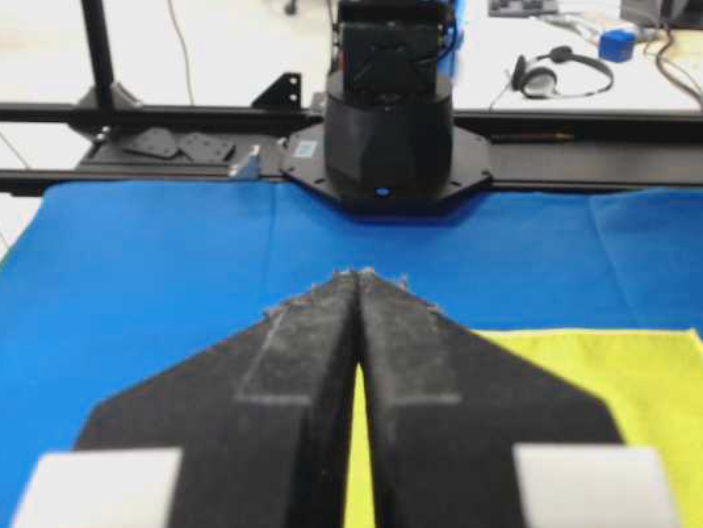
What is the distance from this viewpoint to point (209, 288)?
0.530 meters

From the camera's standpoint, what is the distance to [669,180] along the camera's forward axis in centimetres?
63.5

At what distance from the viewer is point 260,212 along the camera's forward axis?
1.979 ft

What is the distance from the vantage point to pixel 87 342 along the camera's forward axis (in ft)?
1.610

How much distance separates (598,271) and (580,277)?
15 millimetres

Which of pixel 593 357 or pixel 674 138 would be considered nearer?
pixel 593 357

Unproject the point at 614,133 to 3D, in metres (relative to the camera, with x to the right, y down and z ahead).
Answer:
(0.217, -0.108, 0.700)

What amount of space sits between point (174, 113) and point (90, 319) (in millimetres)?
287

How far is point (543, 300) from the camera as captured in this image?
51.0cm

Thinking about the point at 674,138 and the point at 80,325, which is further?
the point at 674,138

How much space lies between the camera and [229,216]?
60.1 cm

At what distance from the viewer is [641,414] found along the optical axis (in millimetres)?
432

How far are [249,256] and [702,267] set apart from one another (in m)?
0.290

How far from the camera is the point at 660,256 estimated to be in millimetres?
547

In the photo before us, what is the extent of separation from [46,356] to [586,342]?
30.2 cm

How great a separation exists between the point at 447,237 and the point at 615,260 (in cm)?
10.9

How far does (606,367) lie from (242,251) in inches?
9.54

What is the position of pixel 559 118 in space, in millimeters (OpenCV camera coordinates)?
(172, -121, 705)

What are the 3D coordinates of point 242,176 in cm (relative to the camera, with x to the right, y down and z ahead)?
(-8.2, -6.6, 64.4)

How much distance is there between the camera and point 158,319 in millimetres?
506

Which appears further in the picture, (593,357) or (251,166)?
(251,166)
